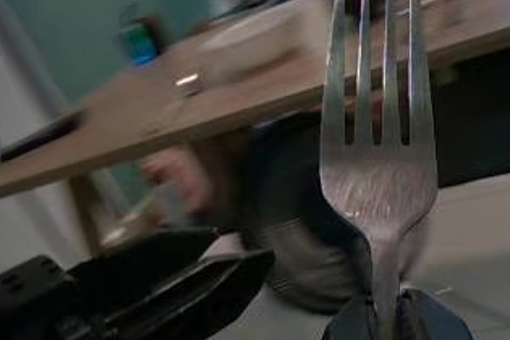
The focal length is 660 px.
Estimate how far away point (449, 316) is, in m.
0.091
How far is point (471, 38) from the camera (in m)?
0.676
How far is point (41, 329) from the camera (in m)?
0.215
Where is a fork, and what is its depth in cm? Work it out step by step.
Pixel: (379, 185)
Edges: (321, 174), (436, 174)
Size in pixels = 436 - 321 = 115 px
Real size ≈ 2.3 cm
Distance = focal length × real size / size in pixels = 660 × 2.3 / 115 = 13.2 cm
